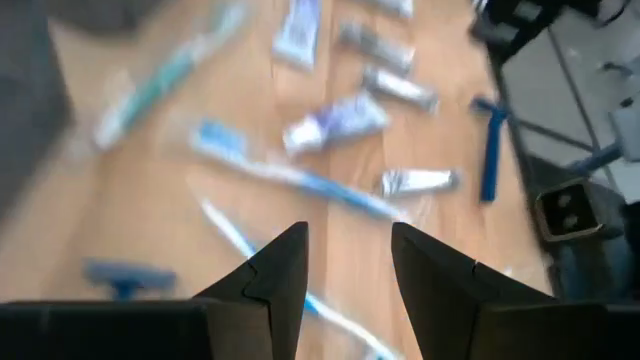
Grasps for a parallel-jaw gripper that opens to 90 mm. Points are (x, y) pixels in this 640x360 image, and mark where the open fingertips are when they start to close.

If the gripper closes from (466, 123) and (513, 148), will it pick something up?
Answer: Yes

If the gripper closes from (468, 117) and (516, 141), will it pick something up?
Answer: Yes

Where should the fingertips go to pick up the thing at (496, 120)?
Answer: [[475, 140], [502, 155]]

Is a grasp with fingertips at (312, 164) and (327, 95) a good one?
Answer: No

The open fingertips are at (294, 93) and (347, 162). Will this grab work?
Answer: Yes

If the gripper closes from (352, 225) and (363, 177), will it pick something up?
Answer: Yes

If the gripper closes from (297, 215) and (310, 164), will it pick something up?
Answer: No

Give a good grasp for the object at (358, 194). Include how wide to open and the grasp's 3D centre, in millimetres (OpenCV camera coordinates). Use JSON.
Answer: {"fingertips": [[346, 215], [355, 179]], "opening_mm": 30, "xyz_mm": [20, 10, 226]}

